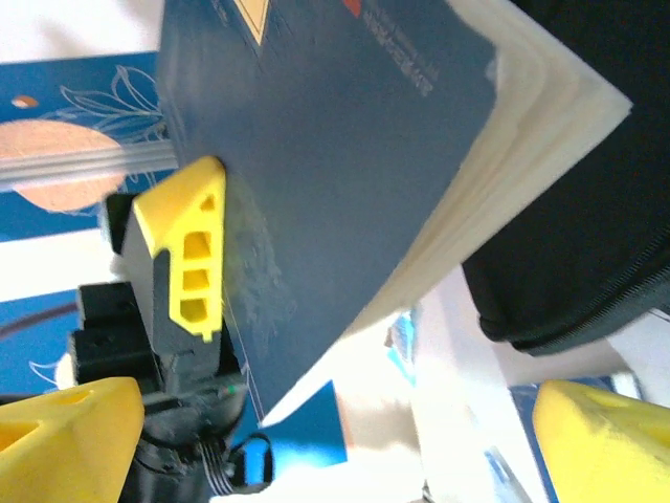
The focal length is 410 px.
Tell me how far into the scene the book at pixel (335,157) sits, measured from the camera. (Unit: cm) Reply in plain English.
The book at pixel (335,157) appears at a camera distance of 9cm.
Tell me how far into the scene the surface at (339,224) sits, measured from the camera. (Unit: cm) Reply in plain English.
The surface at (339,224) appears at a camera distance of 9cm.
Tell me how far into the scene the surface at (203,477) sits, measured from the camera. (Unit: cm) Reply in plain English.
The surface at (203,477) appears at a camera distance of 20cm.
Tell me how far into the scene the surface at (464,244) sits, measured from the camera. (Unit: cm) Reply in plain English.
The surface at (464,244) appears at a camera distance of 8cm.
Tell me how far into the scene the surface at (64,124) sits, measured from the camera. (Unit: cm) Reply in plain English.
The surface at (64,124) appears at a camera distance of 68cm.
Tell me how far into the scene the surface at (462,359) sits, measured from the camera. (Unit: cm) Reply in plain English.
The surface at (462,359) appears at a camera distance of 50cm.
